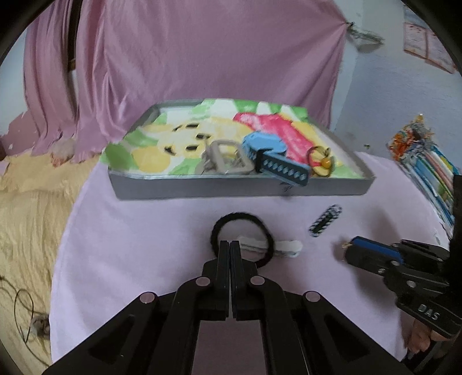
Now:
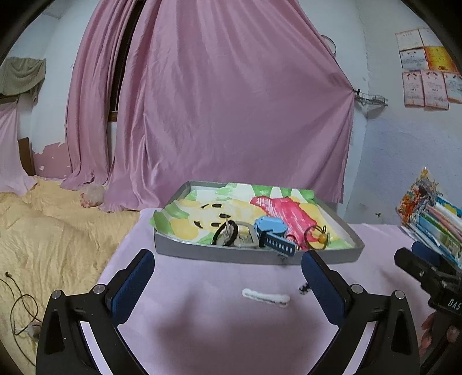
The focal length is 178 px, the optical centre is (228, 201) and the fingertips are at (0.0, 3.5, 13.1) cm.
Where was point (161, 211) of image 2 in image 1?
[119, 143]
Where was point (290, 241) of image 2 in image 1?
[299, 164]
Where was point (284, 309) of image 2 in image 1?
[295, 260]
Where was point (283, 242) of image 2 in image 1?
[289, 165]
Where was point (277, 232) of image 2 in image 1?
[277, 152]
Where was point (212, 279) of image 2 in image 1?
[194, 226]
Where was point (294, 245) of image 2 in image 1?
[307, 169]
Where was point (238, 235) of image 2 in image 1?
[222, 157]
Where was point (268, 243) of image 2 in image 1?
[267, 167]
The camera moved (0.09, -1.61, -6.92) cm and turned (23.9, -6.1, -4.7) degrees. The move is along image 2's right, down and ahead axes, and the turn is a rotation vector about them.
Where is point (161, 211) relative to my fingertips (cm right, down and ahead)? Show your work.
Match in image 1: (119, 143)
Lens distortion: too large to triangulate
Estimated depth ~ 27.2 cm
Right of the camera ~ -10.8 cm
Down from the camera ~ 1.7 cm
From the fingertips = (right, down, depth) - fingertips = (-10.8, 1.7, 27.2) - (0.0, 3.5, 13.1) = (-10.8, -1.8, 14.1) cm
Would the fingertips close on that exact spot? no
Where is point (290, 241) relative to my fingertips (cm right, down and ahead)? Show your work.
Match in image 1: (299, 164)
Lens distortion: small
Corrected for the turn = (299, 164) rotated by (-23.9, 6.1, 4.7) degrees = (323, 247)
Disparity in x = 323 - 290 = 33 px
Pixels from centre = 323 - 228 = 95 px
Depth = (focal length * move right - pixels from centre * move ahead) / disparity = (178 * 0.09 - 95 * (-6.92)) / 33 = (16.02 - (-657.4)) / 33 = 673.42 / 33 = 20.4 cm
Right of the camera ~ 7.5 cm
Down from the camera ~ 5.0 cm
From the fingertips = (right, down, depth) - fingertips = (7.5, 5.0, 20.4) - (0.0, 3.5, 13.1) = (7.5, 1.5, 7.3) cm
Would the fingertips close on that exact spot? no
